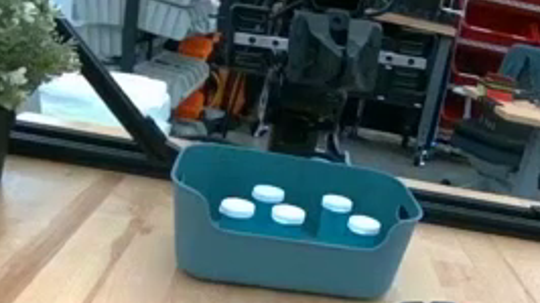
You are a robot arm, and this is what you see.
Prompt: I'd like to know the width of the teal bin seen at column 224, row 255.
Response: 183mm.

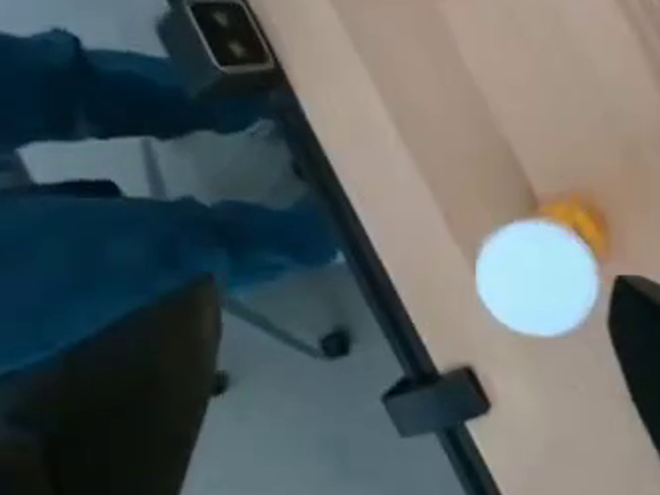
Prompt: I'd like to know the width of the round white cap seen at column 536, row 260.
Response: 45mm.

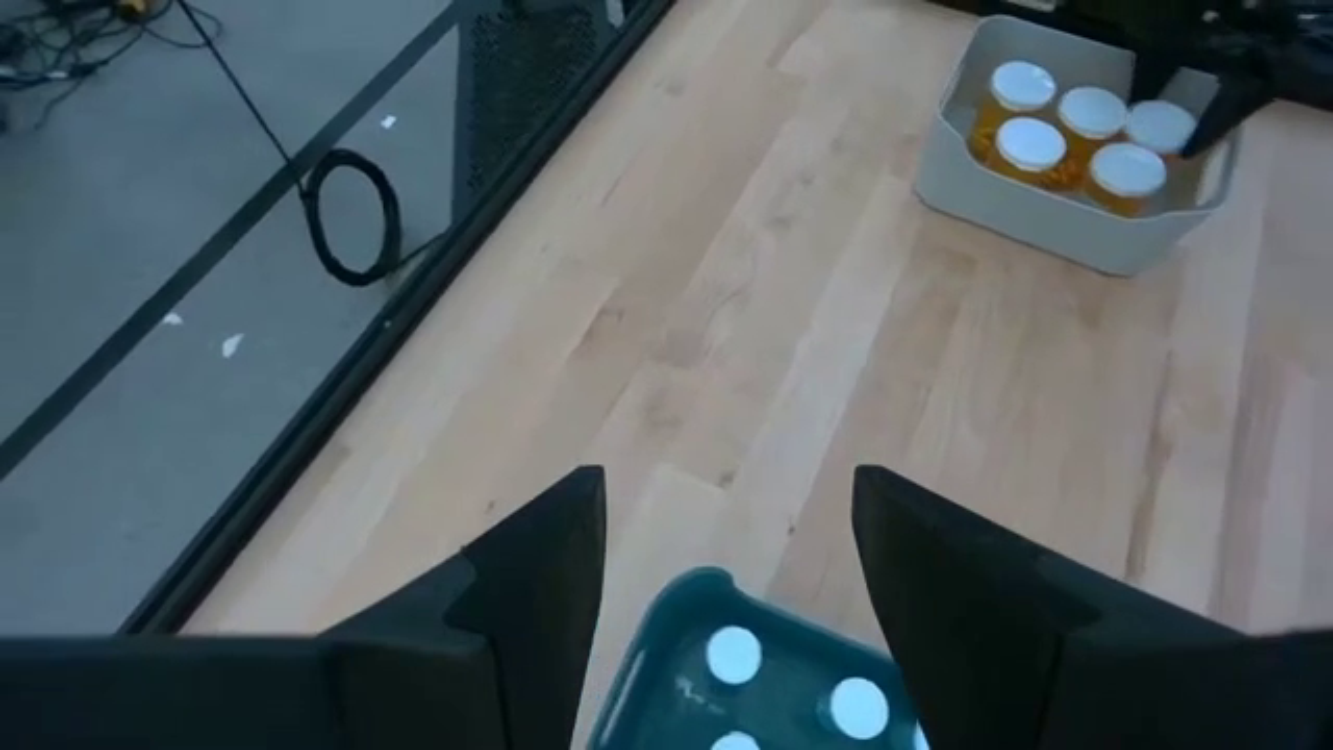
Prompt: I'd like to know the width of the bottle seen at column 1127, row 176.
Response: 44mm.

